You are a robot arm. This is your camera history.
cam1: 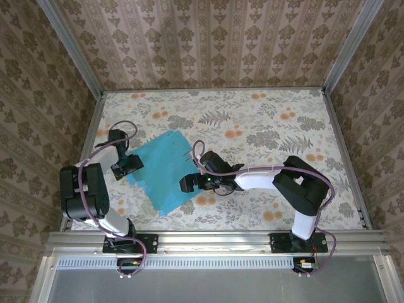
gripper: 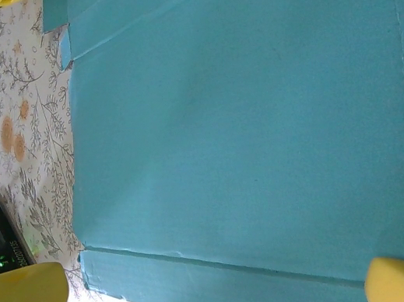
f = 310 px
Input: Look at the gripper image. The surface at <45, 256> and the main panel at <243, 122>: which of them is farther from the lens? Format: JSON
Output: {"value": "surface at <45, 256>"}
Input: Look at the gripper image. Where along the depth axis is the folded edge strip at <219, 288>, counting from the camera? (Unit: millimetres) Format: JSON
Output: {"value_mm": 133}
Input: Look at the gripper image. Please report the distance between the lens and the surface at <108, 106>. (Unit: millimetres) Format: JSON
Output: {"value_mm": 195}
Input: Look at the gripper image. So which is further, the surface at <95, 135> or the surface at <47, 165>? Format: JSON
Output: {"value": "surface at <47, 165>"}
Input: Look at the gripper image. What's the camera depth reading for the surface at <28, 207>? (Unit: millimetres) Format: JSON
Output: {"value_mm": 291}
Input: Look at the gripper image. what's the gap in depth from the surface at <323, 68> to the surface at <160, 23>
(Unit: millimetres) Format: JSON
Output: {"value_mm": 60}
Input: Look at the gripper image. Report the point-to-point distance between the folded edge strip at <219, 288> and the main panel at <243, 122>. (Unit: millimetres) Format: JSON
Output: {"value_mm": 74}
